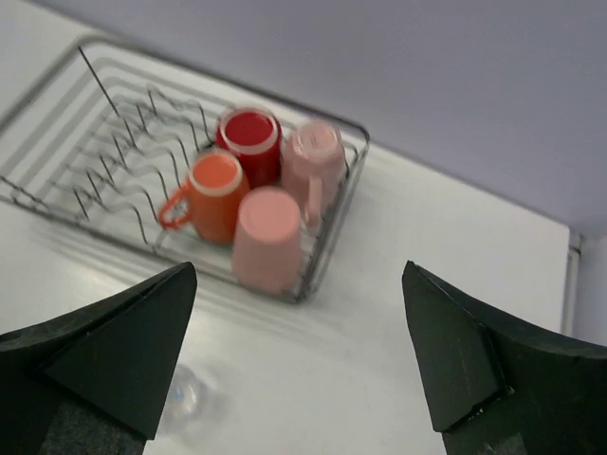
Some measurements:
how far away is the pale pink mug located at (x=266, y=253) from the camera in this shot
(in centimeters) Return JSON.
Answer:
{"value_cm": 37.0}
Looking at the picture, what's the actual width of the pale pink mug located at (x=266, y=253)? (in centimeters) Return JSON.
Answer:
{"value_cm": 6.7}
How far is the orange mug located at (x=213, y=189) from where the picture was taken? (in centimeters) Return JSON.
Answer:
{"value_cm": 40.0}
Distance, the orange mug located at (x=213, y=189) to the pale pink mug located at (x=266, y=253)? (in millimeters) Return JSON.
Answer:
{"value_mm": 95}
